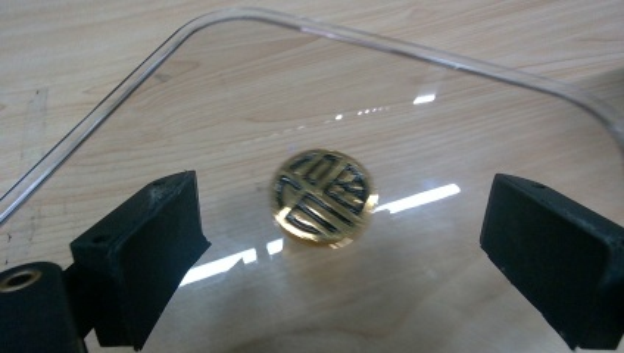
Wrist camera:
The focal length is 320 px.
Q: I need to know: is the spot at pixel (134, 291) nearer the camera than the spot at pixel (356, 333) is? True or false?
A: true
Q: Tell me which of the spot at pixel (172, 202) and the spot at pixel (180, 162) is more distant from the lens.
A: the spot at pixel (180, 162)
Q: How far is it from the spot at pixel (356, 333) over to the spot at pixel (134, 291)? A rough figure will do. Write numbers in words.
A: seventy-four millimetres
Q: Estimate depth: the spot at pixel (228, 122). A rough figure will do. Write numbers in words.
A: one hundred fifty-nine millimetres
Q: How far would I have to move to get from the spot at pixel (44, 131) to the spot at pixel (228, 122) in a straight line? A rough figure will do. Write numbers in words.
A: ninety millimetres
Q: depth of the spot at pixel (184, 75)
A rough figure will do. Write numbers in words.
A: one hundred seventy-seven millimetres
